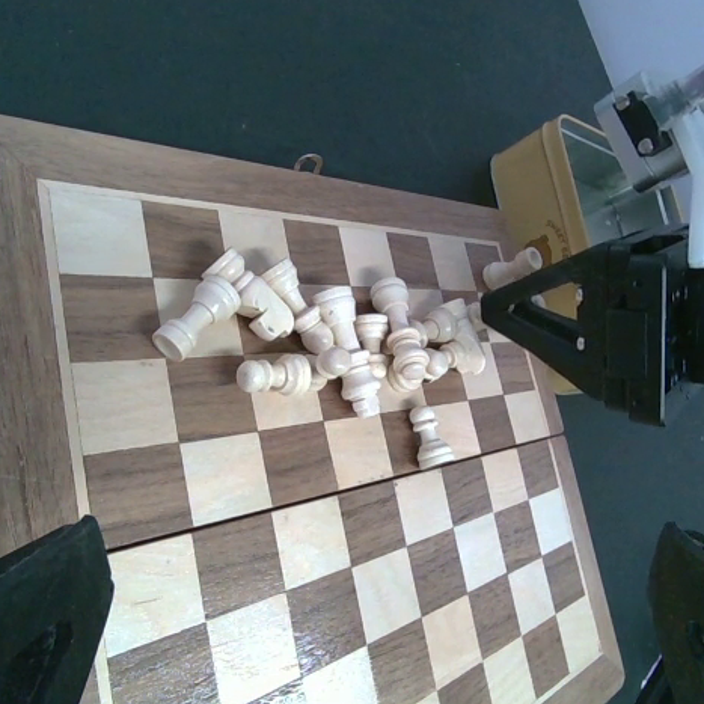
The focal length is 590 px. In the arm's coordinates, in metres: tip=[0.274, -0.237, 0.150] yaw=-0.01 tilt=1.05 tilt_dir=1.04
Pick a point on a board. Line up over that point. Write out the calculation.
Board: pixel (300, 572)
Where the gripper would land: (130, 579)
Offset right in the image ~ 0.061 m
Offset up in the image ~ 0.005 m
Image right, in the arm's axes = (cos(yaw), sin(yaw)) = (cos(-0.01), sin(-0.01)) = (1.000, -0.010)
Image up, in the arm's axes = (-sin(yaw), cos(yaw)) = (0.010, 1.000)
Move = offset right * image right + offset up * image up = 0.061 * (1.000, -0.010) + 0.005 * (0.010, 1.000) = (0.061, 0.004) m
Goal = tip + move = (0.274, -0.237) + (0.061, 0.004) = (0.335, -0.233) m
Length of the move = sqrt(0.061**2 + 0.004**2) = 0.061 m
Lined up before moving (within 0.02 m)? 0.061 >= 0.02, so no
